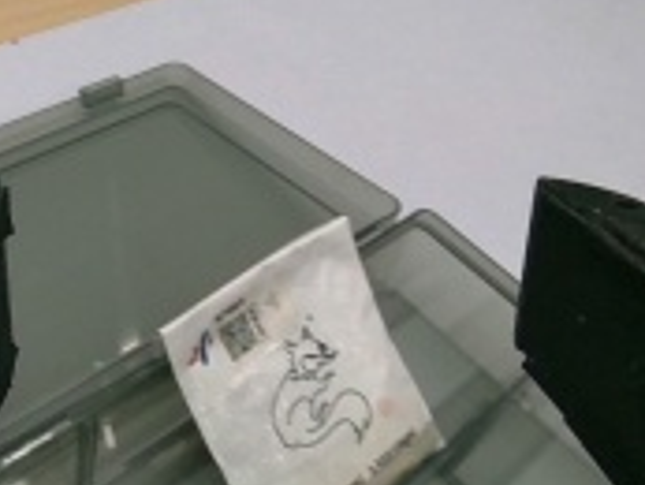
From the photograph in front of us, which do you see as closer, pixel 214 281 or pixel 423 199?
pixel 214 281

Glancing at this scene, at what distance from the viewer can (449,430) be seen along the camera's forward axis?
284 millimetres

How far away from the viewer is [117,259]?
0.289 metres

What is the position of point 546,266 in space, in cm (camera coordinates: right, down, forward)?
(2.8, 0.3, 10.8)

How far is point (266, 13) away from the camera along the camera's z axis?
42.1 centimetres

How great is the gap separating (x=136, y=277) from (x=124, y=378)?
0.069 m

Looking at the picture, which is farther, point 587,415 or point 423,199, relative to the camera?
point 423,199

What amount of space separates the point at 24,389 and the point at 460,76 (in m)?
0.280

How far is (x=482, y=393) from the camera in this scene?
0.298 meters

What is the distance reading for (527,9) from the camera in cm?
49.6

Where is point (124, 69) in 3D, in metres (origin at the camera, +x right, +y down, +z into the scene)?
(-0.091, -0.080, 0.363)

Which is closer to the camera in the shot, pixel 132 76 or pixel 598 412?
pixel 598 412

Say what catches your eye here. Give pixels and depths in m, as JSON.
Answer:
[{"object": "lid", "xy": [173, 188], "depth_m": 0.318}, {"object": "white packet", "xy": [303, 393], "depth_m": 0.242}]

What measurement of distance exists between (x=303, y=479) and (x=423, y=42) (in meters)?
0.276

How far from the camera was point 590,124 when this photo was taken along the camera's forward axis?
0.431 m

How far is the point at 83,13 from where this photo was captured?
413mm

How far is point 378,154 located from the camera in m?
0.370

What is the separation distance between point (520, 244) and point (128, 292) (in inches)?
6.67
